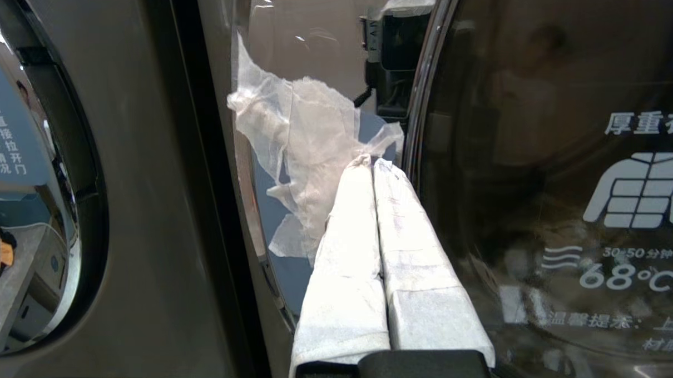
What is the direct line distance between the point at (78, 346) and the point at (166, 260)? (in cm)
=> 15.6
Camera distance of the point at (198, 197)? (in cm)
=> 34.8
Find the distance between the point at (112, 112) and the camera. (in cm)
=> 30.8
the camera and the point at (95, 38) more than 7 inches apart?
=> Yes
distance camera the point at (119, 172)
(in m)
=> 0.323
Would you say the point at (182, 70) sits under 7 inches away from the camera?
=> No
